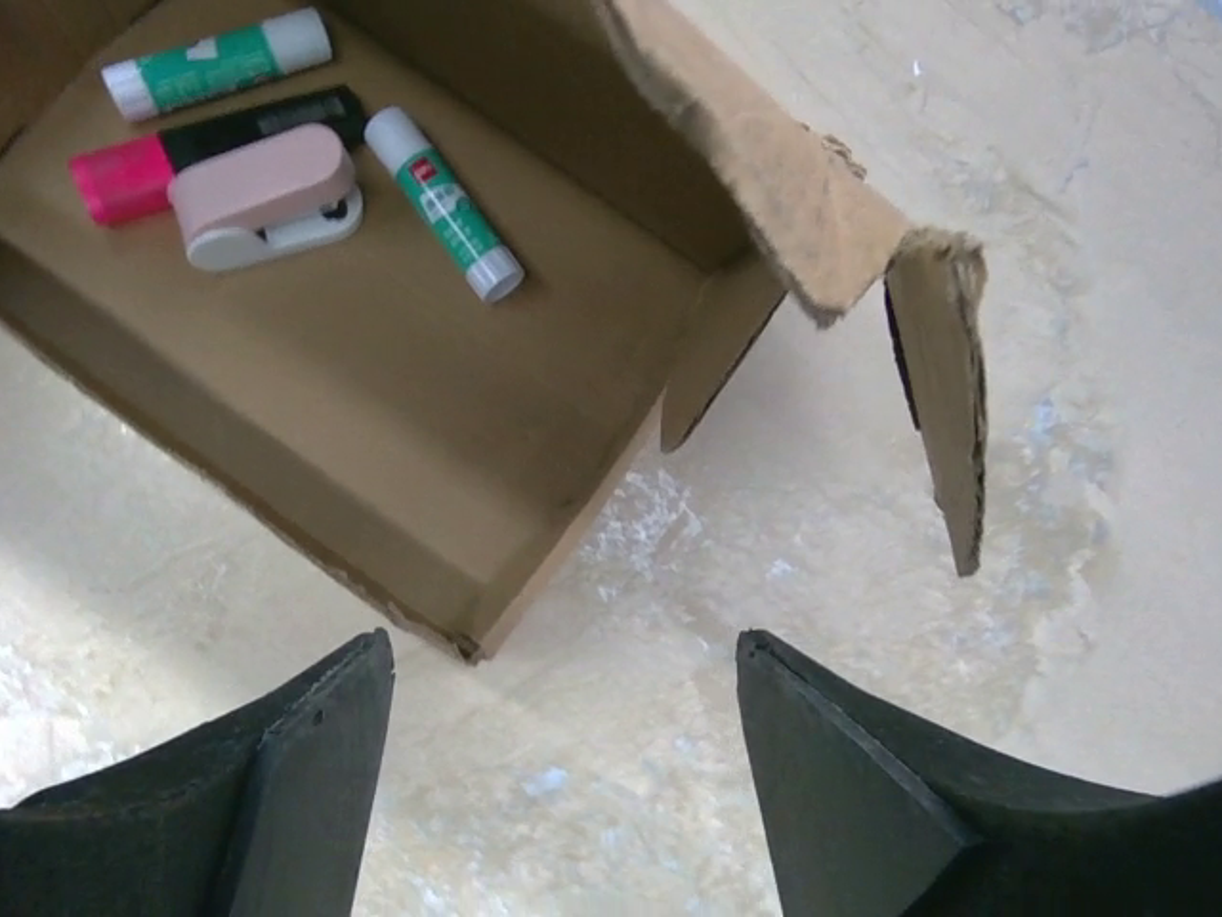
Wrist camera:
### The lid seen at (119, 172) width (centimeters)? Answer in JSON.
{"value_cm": 3.2}

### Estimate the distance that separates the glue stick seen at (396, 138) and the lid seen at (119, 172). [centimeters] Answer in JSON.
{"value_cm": 9.9}

